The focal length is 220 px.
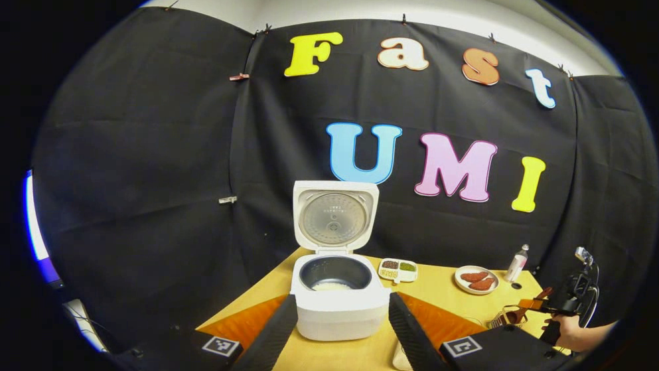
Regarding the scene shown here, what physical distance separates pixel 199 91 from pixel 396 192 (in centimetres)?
105.0

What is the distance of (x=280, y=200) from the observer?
104.7 centimetres

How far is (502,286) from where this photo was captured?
567 millimetres

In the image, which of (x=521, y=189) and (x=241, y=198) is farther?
(x=241, y=198)

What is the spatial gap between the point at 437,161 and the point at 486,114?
35.7 cm

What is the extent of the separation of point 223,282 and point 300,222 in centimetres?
78.0

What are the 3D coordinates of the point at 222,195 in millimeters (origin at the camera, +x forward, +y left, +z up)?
(981, 543, -48)

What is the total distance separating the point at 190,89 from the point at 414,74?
100.1 centimetres

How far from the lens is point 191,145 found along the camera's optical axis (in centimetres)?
78.7

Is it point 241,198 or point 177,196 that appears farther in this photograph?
point 241,198

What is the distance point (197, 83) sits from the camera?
736mm

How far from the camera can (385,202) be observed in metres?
0.902

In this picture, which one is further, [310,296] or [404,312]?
[310,296]

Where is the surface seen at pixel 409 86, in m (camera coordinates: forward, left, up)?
(0.794, -0.343, 0.502)

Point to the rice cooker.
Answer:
(340, 289)

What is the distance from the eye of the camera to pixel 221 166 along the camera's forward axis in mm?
965

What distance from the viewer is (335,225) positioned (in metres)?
0.624

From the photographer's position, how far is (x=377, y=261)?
848mm
